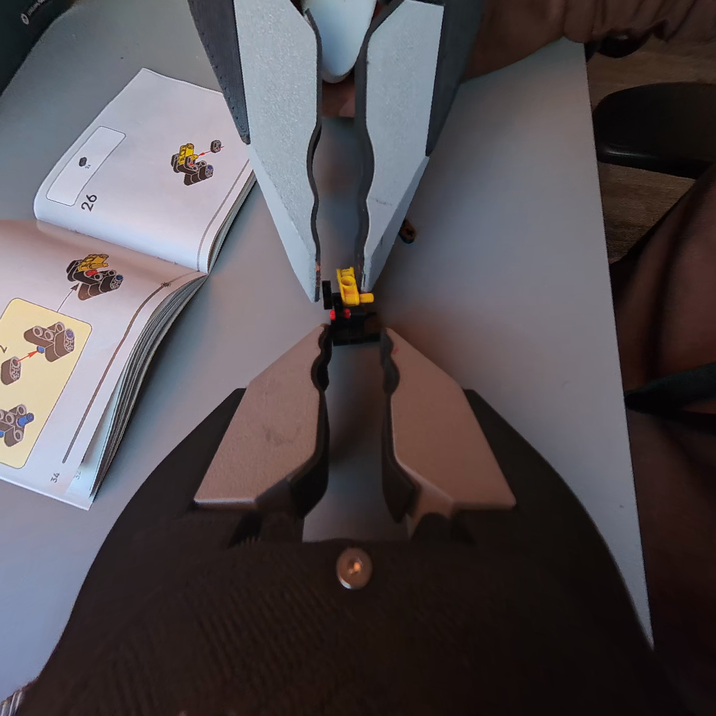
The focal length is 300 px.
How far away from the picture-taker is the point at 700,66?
120.3 centimetres

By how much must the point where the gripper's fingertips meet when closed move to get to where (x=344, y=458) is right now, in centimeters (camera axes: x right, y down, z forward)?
(-0.6, 6.2, -1.2)

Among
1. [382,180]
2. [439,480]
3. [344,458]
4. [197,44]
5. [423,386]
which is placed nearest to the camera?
[439,480]

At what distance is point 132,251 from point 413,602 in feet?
0.648

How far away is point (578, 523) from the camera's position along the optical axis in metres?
0.060

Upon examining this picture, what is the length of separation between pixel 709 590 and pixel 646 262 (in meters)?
0.191

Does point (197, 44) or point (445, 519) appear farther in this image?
point (197, 44)

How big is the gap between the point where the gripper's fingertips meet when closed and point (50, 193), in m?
0.181

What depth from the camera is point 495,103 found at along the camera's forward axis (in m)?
0.197

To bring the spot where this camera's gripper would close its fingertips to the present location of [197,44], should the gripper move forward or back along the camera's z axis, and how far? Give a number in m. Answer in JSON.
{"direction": "forward", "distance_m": 0.049}

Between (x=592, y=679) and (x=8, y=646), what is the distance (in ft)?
0.654

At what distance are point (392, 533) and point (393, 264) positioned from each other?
5.27 inches

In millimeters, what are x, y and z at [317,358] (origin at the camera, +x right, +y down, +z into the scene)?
(-14, 0, 108)

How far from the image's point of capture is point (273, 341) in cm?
15.3

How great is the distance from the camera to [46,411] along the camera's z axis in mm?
123

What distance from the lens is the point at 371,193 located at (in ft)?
0.390

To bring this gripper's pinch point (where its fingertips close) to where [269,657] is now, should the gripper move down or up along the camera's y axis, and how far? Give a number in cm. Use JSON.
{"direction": "down", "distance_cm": 5.6}

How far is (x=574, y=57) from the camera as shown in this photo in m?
0.209

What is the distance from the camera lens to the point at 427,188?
179 millimetres

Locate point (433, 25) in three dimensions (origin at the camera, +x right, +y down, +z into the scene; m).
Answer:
(0.025, -0.110, 0.099)

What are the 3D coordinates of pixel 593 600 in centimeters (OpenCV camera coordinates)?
(3.9, 4.0, 4.9)

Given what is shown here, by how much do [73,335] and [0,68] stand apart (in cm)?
19.8

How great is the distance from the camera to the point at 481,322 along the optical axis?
0.159m

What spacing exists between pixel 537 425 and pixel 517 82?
8.89 inches

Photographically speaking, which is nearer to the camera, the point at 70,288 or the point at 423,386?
the point at 423,386

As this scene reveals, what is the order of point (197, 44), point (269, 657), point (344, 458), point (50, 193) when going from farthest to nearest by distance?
1. point (197, 44)
2. point (50, 193)
3. point (344, 458)
4. point (269, 657)

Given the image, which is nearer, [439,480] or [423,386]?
[439,480]
